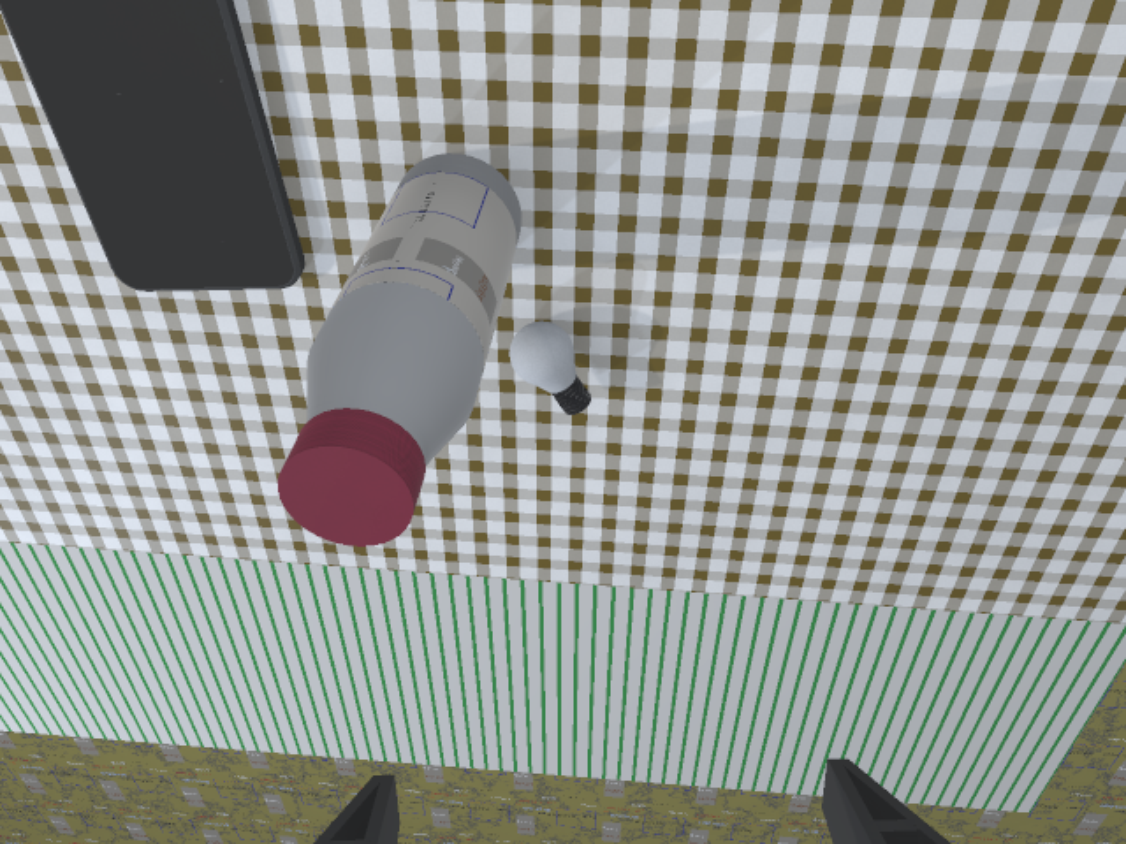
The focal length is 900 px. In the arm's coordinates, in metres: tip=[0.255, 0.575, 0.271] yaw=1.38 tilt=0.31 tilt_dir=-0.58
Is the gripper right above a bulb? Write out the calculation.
Bulb: at (549, 364)
Where the gripper would land: (636, 248)
Error right in the image: about -0.029 m
Error up in the image: about -0.035 m
Image right, in the arm's axes = (cos(yaw), sin(yaw)) = (cos(1.38), sin(1.38)) = (0.190, 0.982)
Image up, in the arm's axes = (-sin(yaw), cos(yaw)) = (-0.982, 0.190)
Move = error right * image right + error up * image up = -0.029 * (0.190, 0.982) + (-0.035) * (-0.982, 0.190) = (0.029, -0.035) m
Target = tip + move = (0.255, 0.575) + (0.029, -0.035) = (0.284, 0.540) m
Length of the move = sqrt(0.029^2 + (-0.035)^2) = 0.045 m
Lined up (within 0.02 m)? 0.045 >= 0.02, so no
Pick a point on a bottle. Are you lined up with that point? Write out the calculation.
Bottle: at (402, 350)
Where the gripper would land: (636, 248)
Error right in the image: about -0.054 m
Error up in the image: about 0.027 m, ignoring height (the point only appears below the landing spot because of the viewpoint)
Image right, in the arm's axes = (cos(yaw), sin(yaw)) = (cos(1.38), sin(1.38)) = (0.190, 0.982)
Image up, in the arm's axes = (-sin(yaw), cos(yaw)) = (-0.982, 0.190)
Move = error right * image right + error up * image up = -0.054 * (0.190, 0.982) + 0.027 * (-0.982, 0.190) = (-0.037, -0.048) m
Target = tip + move = (0.255, 0.575) + (-0.037, -0.048) = (0.218, 0.527) m
Length of the move = sqrt((-0.037)^2 + (-0.048)^2) = 0.061 m
Lined up (within 0.02 m)? 0.061 >= 0.02, so no
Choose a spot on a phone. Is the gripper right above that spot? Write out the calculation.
Phone: at (162, 139)
Where the gripper would land: (636, 248)
Error right in the image: about -0.153 m
Error up in the image: about 0.038 m
Image right, in the arm's axes = (cos(yaw), sin(yaw)) = (cos(1.38), sin(1.38)) = (0.190, 0.982)
Image up, in the arm's axes = (-sin(yaw), cos(yaw)) = (-0.982, 0.190)
Move = error right * image right + error up * image up = -0.153 * (0.190, 0.982) + 0.038 * (-0.982, 0.190) = (-0.066, -0.143) m
Target = tip + move = (0.255, 0.575) + (-0.066, -0.143) = (0.189, 0.432) m
Length of the move = sqrt((-0.066)^2 + (-0.143)^2) = 0.157 m
Lined up (within 0.02 m)? 0.157 >= 0.02, so no
